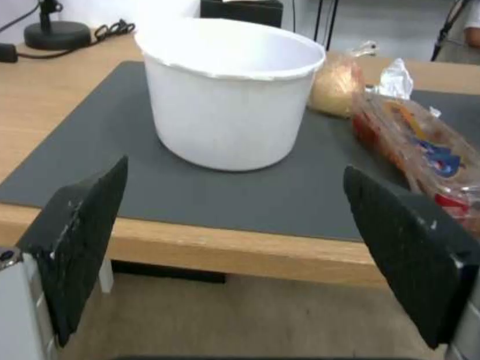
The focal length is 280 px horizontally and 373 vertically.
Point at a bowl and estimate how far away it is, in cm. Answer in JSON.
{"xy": [230, 92], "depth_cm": 27.9}
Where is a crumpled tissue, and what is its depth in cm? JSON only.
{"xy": [397, 80], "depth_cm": 53.4}
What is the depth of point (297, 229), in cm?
26.9
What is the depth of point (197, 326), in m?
1.114
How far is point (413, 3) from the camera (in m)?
2.742
